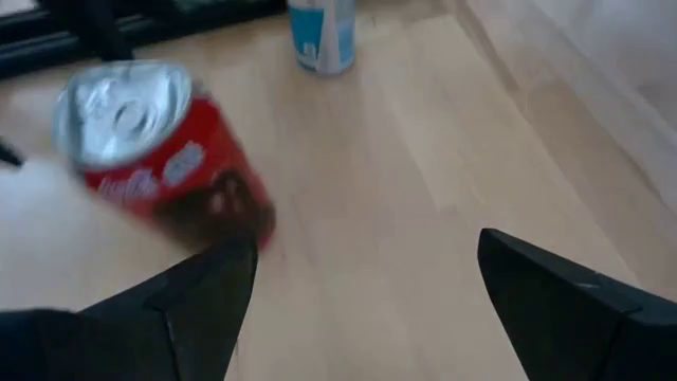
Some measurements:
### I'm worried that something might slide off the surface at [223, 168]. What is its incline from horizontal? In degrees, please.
89

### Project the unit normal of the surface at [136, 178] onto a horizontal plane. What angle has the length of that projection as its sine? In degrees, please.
66

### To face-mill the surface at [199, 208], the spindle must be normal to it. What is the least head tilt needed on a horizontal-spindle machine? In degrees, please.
0

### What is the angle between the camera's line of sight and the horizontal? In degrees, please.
61

